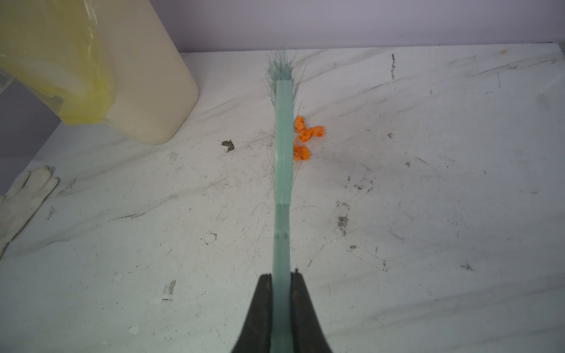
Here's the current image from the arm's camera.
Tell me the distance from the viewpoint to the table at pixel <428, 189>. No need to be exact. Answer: 12 inches
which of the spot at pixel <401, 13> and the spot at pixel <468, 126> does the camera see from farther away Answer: The spot at pixel <401, 13>
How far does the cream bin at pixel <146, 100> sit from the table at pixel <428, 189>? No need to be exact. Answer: 19 inches
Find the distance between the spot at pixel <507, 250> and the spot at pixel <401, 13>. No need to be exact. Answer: 17 inches
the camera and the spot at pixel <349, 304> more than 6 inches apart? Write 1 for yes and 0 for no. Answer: 1
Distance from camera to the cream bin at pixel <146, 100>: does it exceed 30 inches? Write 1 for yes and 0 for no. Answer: 0
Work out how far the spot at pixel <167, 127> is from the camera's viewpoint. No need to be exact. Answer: 16 inches
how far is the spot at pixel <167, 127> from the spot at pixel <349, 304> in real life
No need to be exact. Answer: 17 inches
